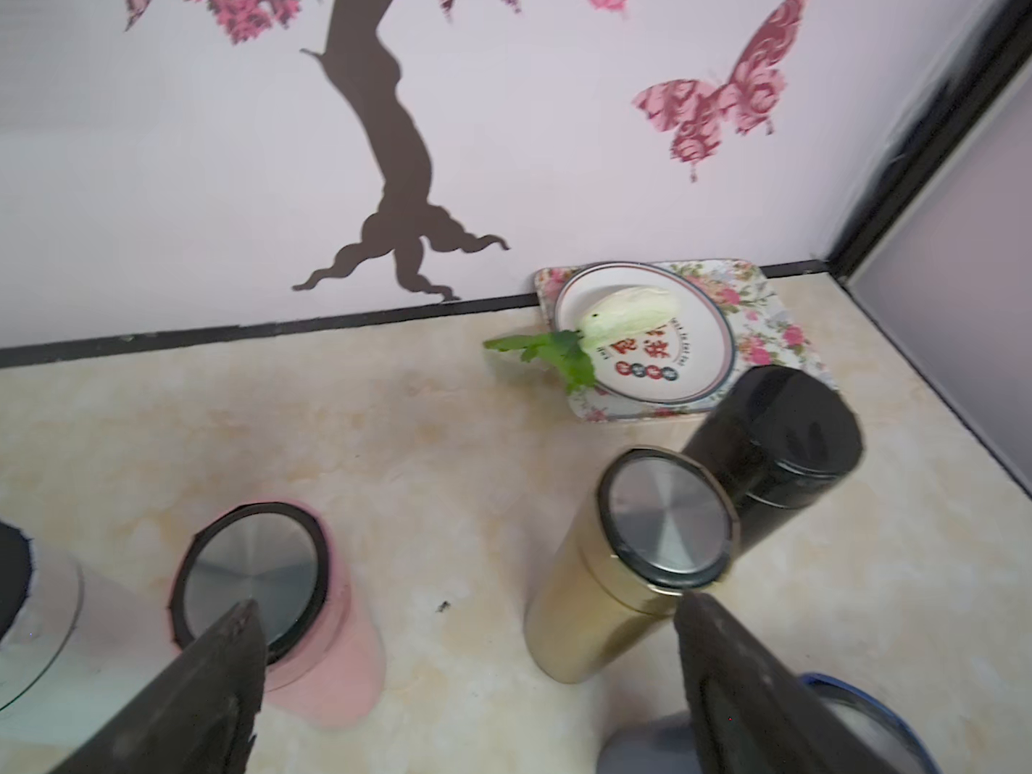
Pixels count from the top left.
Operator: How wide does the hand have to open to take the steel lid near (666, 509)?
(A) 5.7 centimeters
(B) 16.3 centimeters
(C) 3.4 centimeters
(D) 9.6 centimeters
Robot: (A)
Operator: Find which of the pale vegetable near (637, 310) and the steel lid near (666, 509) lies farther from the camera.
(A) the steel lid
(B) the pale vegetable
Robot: (B)
